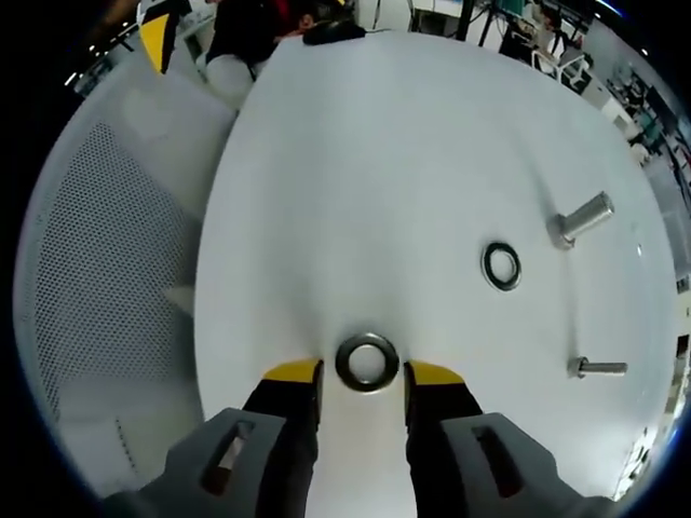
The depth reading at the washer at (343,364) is 120 mm.
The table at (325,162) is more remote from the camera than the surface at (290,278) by 25 mm.
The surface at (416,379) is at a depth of 84 mm.
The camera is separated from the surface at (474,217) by 145 mm.
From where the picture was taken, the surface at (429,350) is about 122 mm away.
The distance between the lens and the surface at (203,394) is 114 mm.
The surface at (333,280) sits 135 mm from the camera.
